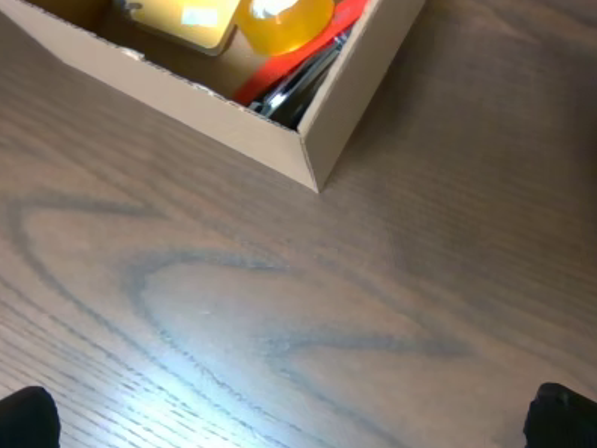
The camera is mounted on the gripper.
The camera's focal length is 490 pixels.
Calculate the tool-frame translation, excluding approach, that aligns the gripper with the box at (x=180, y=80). 0.044 m to the left; 0.049 m up
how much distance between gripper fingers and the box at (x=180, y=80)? 0.154 m
